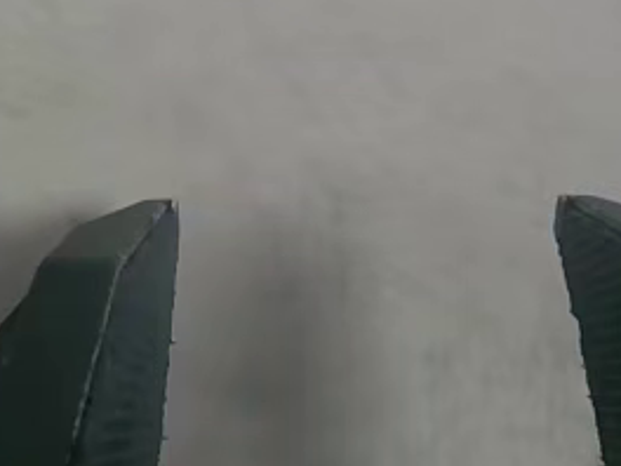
| depth of the point at (476, 389) (cm) | 13.7 |
| camera depth of the point at (455, 375) (cm) | 13.6 |
| the point at (241, 304) depth (cm) | 11.8 |
| straight-line distance the point at (57, 62) to the point at (455, 375) (cm) | 7.1 |
| the point at (408, 443) camera depth (cm) | 12.4 |
| distance camera to the point at (151, 170) (cm) | 11.9 |
| the point at (57, 62) depth (cm) | 11.9 |
